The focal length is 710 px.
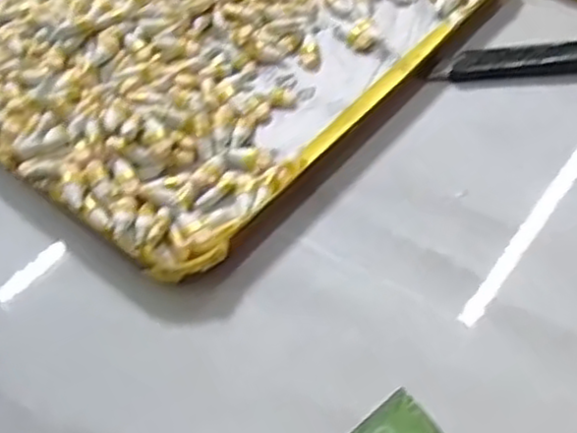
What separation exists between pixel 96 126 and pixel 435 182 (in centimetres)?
14.0

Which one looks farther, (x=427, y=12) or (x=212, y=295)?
(x=427, y=12)

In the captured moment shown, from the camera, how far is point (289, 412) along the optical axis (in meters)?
0.233

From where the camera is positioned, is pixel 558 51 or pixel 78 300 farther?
pixel 558 51

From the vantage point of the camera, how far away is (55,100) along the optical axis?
0.298 metres

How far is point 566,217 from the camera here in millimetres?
269

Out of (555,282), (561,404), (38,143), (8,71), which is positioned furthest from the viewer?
(8,71)

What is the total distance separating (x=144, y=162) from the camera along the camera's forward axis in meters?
0.288

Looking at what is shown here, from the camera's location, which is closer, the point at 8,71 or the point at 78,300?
the point at 78,300

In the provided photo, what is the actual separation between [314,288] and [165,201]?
66 millimetres

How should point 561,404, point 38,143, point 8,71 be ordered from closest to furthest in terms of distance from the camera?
point 561,404
point 38,143
point 8,71

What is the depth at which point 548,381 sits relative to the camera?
0.751 ft

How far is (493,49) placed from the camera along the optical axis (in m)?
0.329

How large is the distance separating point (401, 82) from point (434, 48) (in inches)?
1.00

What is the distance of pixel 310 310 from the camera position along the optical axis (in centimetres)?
25.2

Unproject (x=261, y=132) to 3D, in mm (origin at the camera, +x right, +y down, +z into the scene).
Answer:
(-12, -37, 308)

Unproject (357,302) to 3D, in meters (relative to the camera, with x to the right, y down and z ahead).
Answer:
(0.024, 0.030, 0.252)

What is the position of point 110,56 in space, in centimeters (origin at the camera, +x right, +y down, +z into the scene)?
(-8.3, -7.4, 32.4)

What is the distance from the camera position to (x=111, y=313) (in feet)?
0.847

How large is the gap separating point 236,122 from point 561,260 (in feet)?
0.465

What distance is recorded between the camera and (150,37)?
0.335m

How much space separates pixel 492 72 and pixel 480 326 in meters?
0.130

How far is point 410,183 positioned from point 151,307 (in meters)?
0.112
